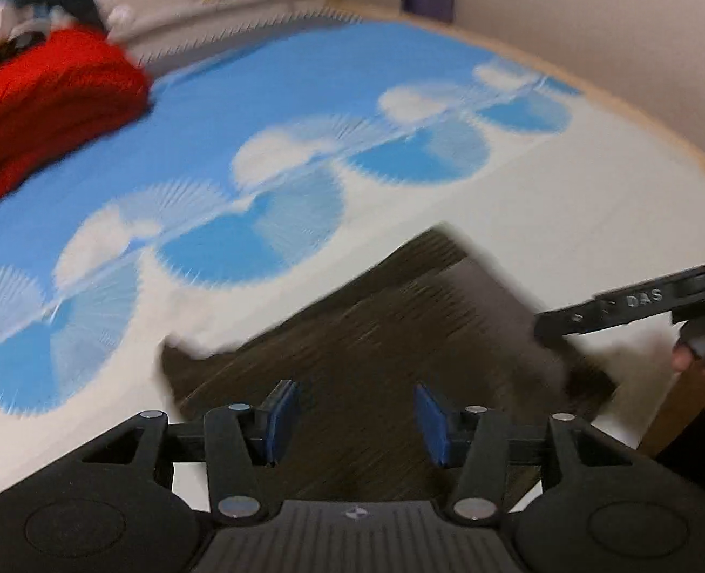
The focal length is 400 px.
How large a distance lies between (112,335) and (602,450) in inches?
17.73

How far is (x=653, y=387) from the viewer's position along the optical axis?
0.318 meters

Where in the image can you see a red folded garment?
(29, 114)

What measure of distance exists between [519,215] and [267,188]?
0.341m

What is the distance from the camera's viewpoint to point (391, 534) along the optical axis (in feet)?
0.179

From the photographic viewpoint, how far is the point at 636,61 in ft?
2.849

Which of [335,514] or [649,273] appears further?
[649,273]

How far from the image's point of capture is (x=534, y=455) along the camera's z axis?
0.290 ft

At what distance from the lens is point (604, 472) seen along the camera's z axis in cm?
6.3

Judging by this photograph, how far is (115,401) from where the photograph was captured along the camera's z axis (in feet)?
1.097

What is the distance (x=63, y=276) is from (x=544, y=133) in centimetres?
80.9

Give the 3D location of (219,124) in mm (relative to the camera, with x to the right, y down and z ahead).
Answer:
(-249, -304, 684)

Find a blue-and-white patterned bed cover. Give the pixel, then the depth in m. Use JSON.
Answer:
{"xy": [262, 108], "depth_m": 0.711}

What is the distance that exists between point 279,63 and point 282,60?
29mm

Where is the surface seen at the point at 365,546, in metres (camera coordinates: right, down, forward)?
(0.002, 0.039, 0.052)

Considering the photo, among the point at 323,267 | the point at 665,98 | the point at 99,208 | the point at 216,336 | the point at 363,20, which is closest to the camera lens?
the point at 216,336

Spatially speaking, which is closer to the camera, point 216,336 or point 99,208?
point 216,336

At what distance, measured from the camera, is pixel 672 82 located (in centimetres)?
80.4

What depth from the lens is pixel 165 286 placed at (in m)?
0.430
